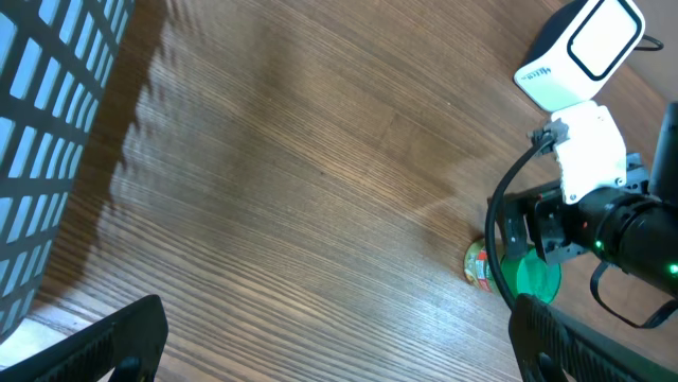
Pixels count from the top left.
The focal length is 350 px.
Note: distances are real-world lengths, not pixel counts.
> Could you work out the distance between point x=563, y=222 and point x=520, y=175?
The distance is about 17.1 cm.
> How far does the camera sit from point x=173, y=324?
It's roughly 32.1 cm from the lens.
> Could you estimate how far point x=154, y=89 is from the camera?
Estimated at 31.6 cm.
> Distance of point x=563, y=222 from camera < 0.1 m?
No
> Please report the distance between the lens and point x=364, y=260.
Its depth is about 38.4 cm.
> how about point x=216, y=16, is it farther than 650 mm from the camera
No
